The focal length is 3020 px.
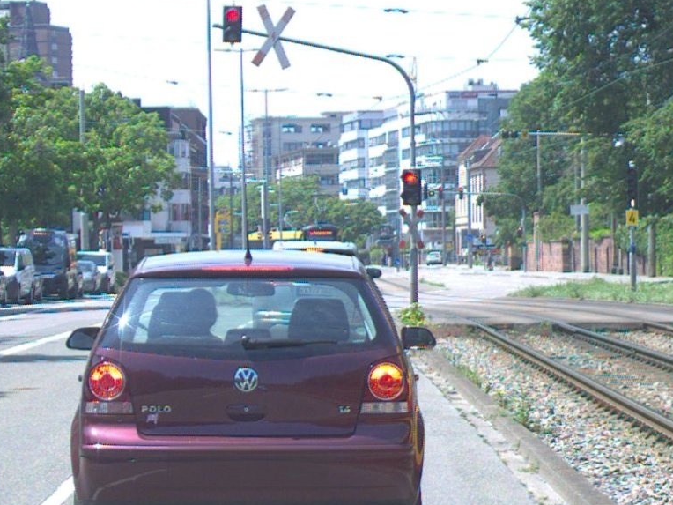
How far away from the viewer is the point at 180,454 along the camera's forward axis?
13.0 metres

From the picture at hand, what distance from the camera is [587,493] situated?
1796 centimetres

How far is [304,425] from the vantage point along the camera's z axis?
13.1 m

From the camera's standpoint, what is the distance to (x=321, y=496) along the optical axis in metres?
13.0

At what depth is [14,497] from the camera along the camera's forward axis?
1796cm

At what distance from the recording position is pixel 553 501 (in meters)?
17.8
